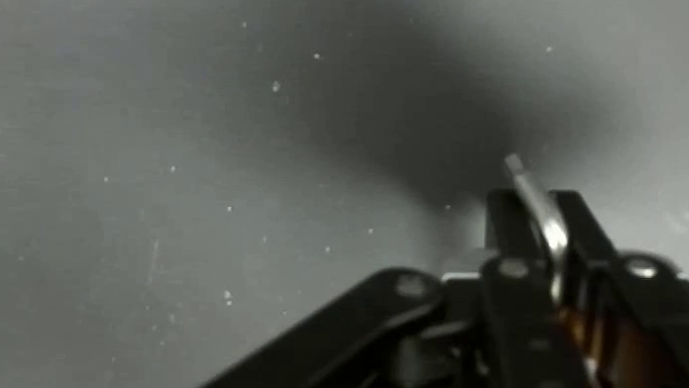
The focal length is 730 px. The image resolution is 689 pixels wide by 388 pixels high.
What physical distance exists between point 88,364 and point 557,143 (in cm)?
14.0

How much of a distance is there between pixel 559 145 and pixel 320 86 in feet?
0.211

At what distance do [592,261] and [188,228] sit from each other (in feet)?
0.348

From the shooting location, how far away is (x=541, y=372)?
0.092 meters

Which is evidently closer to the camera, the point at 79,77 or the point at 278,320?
the point at 79,77

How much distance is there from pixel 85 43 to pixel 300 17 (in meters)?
0.052

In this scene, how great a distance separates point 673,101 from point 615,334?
0.085 metres

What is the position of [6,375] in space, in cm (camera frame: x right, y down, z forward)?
(-9.1, 4.9, 20.9)

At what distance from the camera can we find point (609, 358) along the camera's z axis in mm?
128

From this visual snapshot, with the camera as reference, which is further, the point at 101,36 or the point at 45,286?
the point at 45,286

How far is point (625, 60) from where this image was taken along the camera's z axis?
0.589 ft

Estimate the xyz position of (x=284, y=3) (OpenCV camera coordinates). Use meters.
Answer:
(-0.014, -0.046, 0.176)

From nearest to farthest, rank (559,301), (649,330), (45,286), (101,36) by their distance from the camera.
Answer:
(649,330) < (559,301) < (101,36) < (45,286)

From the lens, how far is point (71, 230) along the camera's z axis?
19.5cm

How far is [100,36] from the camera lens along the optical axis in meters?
0.179

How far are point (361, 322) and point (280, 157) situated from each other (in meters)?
0.084

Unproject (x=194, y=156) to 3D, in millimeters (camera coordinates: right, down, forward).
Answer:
(-38, -10, 188)

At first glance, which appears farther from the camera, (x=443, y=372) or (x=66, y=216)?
(x=66, y=216)

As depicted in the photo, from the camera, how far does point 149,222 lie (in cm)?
19.4

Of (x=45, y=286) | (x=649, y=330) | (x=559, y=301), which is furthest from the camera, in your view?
(x=45, y=286)

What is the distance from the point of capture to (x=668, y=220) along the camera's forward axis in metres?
0.193

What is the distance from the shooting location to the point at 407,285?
120 mm

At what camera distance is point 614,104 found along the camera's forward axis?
183 millimetres
